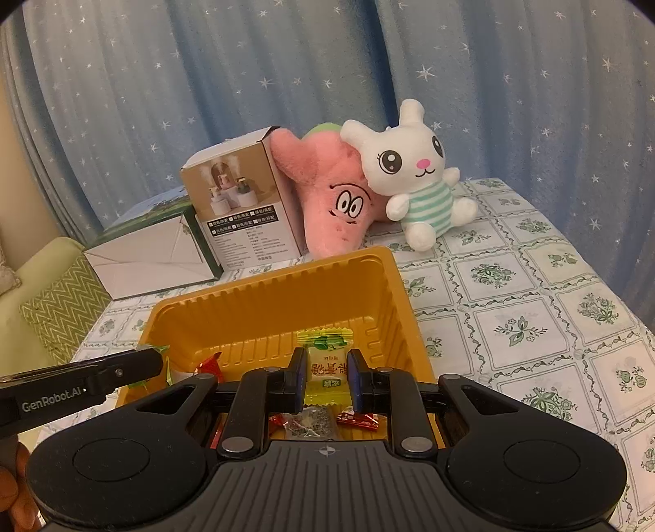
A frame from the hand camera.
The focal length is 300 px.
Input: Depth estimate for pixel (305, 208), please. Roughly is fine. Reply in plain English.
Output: Pixel (305, 208) sits about 420 mm away.
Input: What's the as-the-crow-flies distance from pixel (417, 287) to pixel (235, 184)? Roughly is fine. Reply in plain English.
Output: Best guess: 270 mm.
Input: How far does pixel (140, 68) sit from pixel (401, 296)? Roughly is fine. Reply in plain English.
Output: Somewhere around 858 mm.
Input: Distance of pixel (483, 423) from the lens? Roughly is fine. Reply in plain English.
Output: Depth: 60 mm.
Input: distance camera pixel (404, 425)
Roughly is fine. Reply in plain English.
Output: It's about 65 mm away.
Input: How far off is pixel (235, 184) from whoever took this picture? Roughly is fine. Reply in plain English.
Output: That's 388 mm.
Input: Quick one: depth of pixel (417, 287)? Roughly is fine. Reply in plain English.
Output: Roughly 335 mm.
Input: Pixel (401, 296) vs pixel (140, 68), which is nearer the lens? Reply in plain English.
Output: Pixel (401, 296) is in front.
